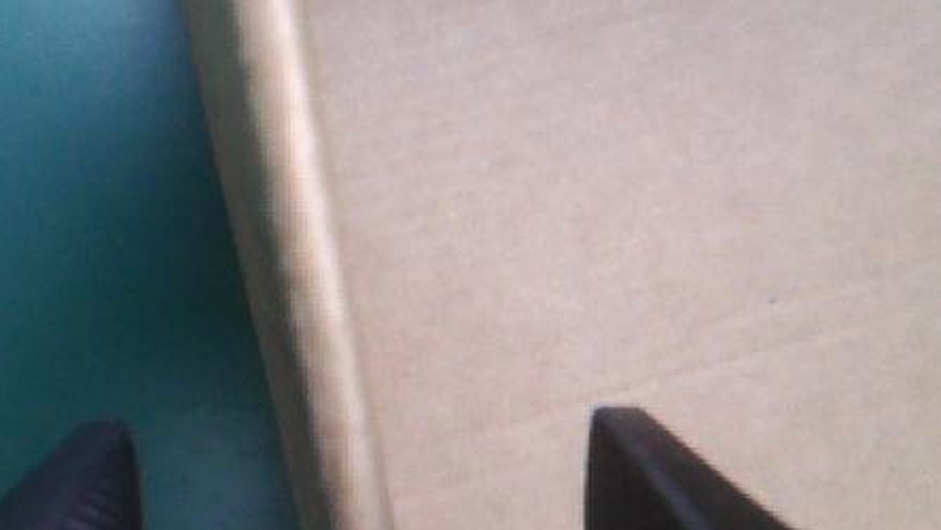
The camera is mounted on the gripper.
Query: Which vertical way does the arm shift, in its camera's picture, to aim straight at the box at (622,75)?
Result: Up.
Query: Where does the box at (622,75) sit, left or right, with respect to the gripper?
Result: Right.
Query: Find the depth of the box at (622,75).
Result: 19.3 cm.
